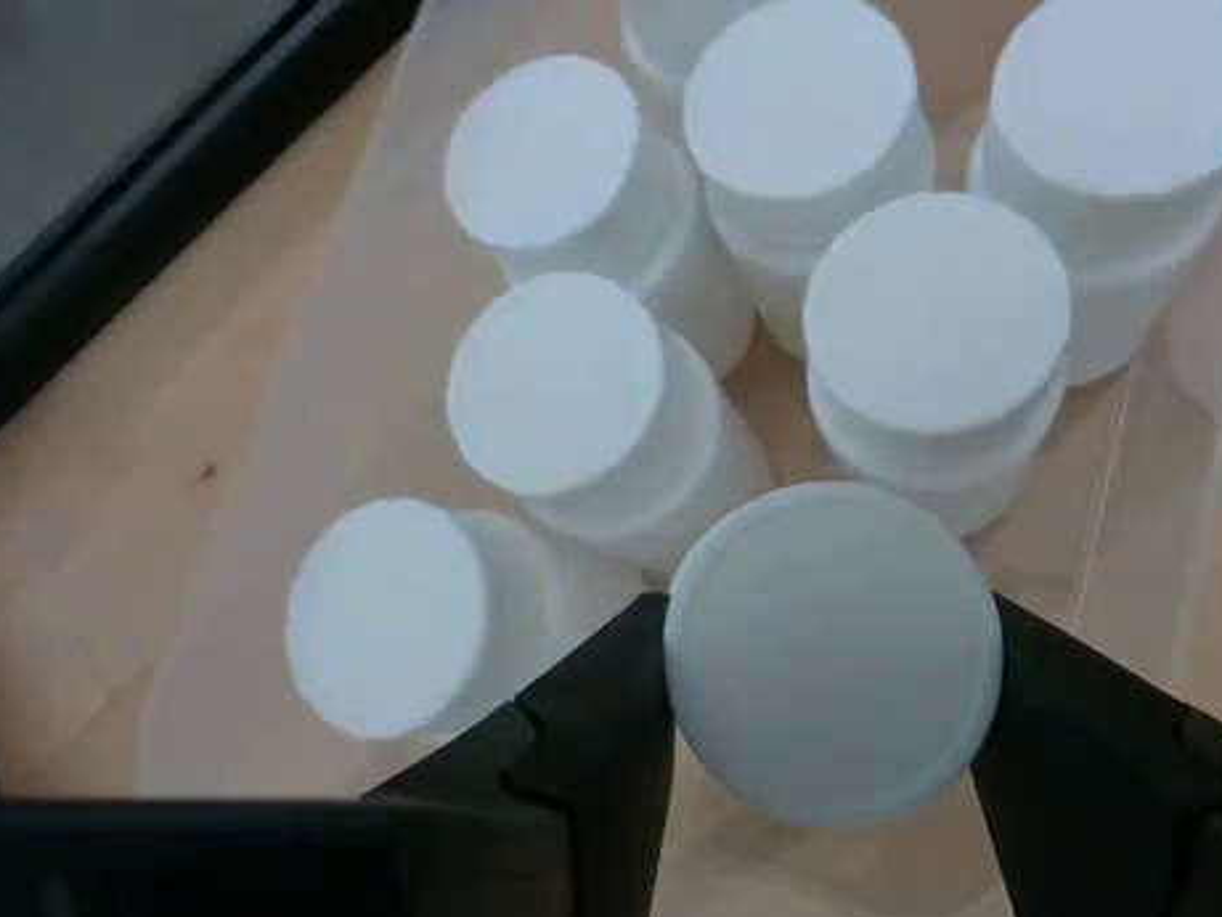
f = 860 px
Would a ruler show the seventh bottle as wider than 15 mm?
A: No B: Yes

B

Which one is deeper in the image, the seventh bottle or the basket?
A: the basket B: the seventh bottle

A

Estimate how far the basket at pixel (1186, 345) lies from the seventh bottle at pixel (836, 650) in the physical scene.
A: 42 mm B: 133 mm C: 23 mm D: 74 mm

B

